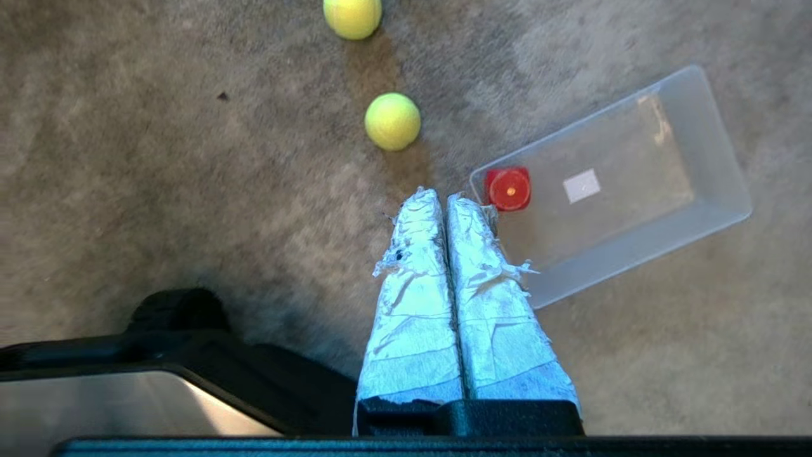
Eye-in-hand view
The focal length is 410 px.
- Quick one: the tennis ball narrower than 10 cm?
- Yes
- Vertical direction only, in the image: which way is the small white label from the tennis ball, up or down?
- Down
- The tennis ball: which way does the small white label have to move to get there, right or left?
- Left
